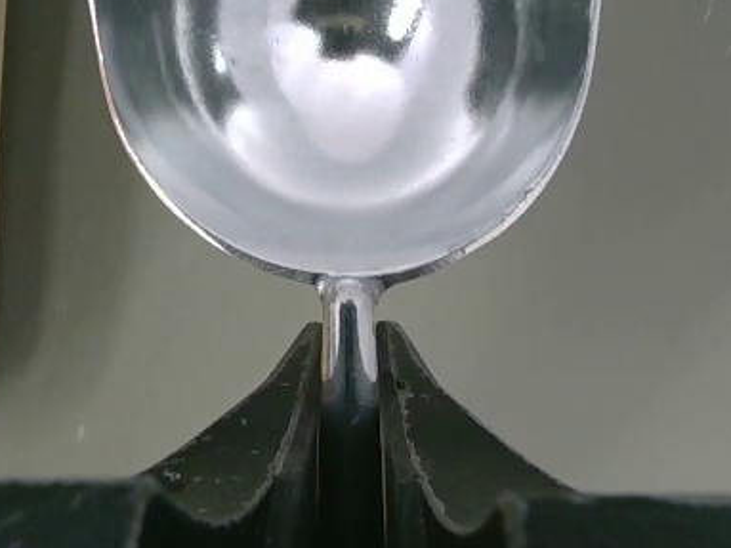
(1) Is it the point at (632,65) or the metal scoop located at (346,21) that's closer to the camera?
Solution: That's the metal scoop located at (346,21).
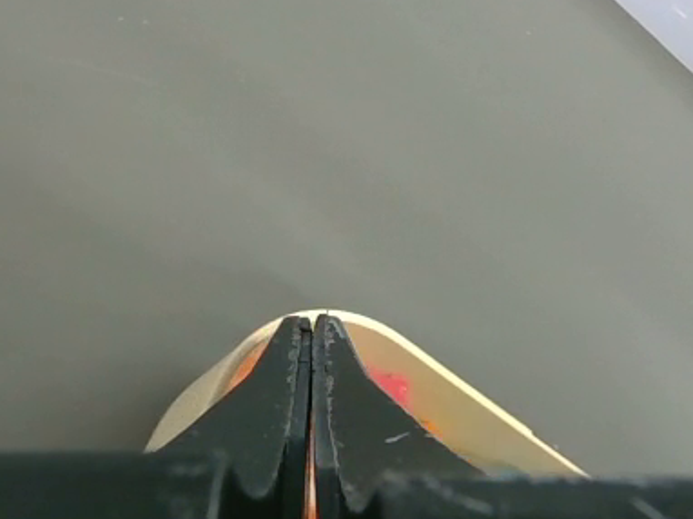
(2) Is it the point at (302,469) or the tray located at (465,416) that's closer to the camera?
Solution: That's the point at (302,469).
